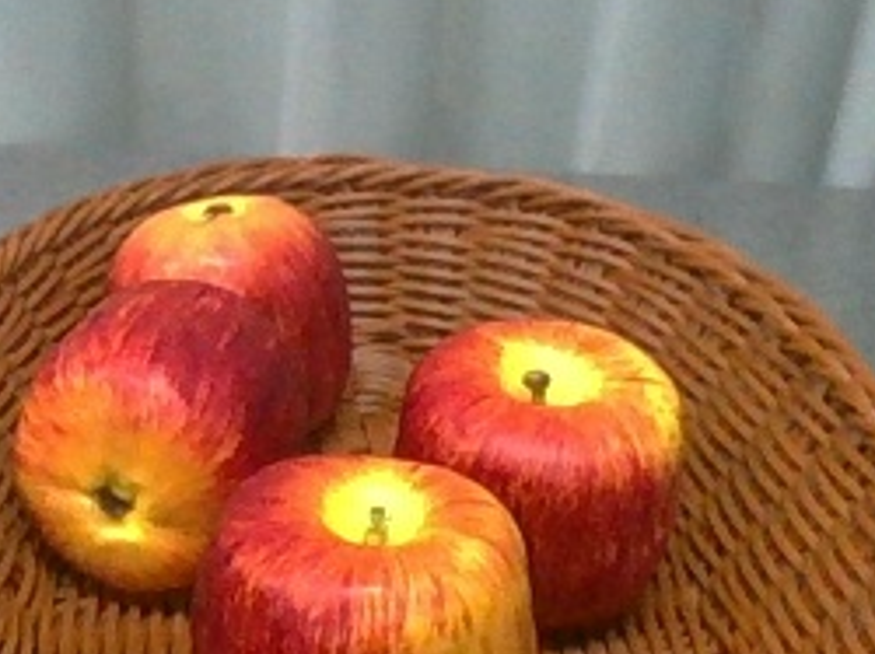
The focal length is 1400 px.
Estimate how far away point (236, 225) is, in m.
0.373
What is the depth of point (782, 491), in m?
0.337
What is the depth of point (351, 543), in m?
0.252
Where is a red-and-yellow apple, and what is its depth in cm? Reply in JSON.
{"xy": [166, 396], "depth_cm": 30.8}
